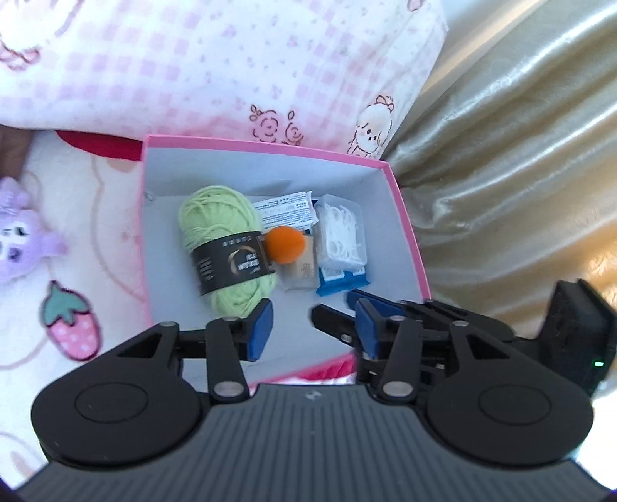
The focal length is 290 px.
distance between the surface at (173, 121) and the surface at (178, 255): 14.6 centimetres
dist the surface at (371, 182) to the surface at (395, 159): 29.6 centimetres
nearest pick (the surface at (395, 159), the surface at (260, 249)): The surface at (260, 249)
